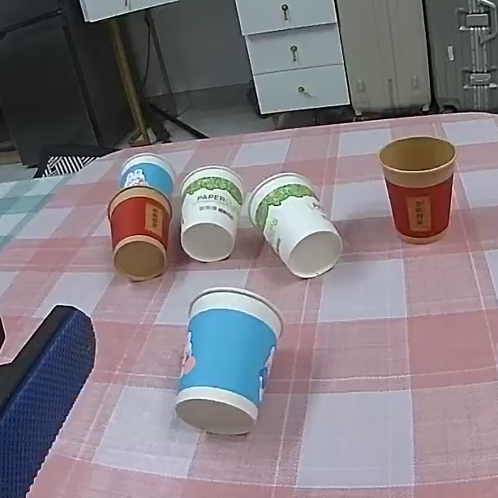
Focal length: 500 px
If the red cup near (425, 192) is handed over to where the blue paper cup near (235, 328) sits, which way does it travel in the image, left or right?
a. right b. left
b
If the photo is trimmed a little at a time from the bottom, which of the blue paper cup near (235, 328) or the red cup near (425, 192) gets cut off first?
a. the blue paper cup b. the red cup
a
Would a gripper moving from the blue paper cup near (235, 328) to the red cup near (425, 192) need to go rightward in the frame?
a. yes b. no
a
